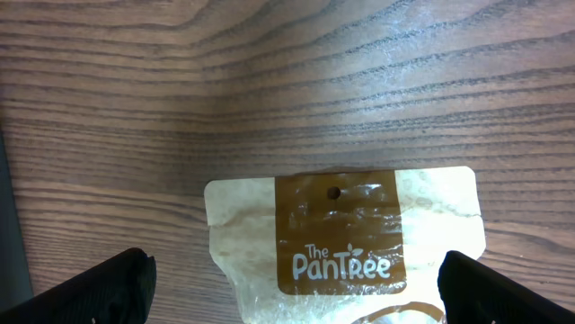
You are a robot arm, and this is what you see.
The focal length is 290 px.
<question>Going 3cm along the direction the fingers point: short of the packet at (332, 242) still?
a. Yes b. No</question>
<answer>a</answer>
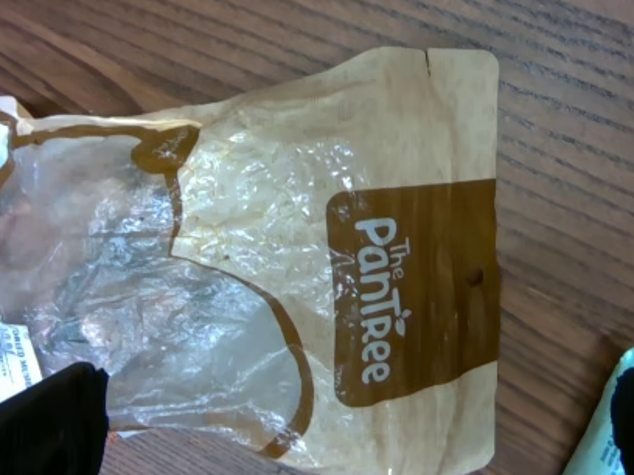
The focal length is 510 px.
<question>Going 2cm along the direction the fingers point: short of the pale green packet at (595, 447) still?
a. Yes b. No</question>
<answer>a</answer>
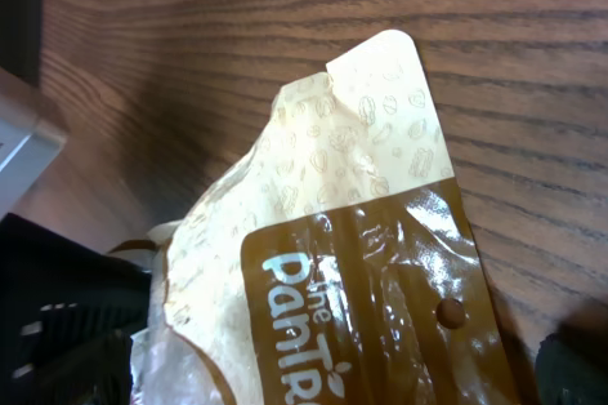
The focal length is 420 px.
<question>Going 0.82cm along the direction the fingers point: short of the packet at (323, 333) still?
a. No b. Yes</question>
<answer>b</answer>
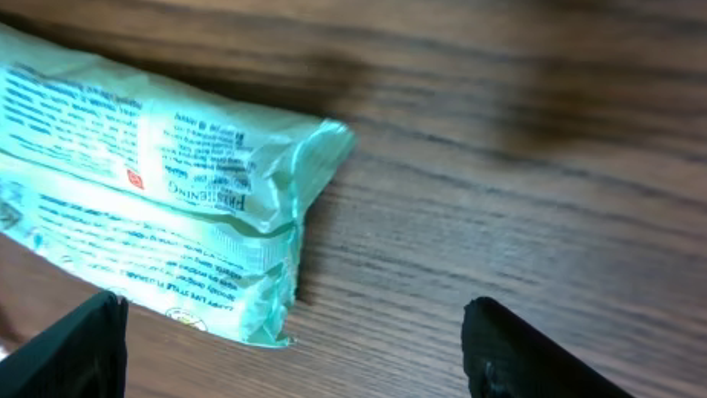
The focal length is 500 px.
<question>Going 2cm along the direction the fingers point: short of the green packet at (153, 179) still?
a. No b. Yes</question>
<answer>b</answer>
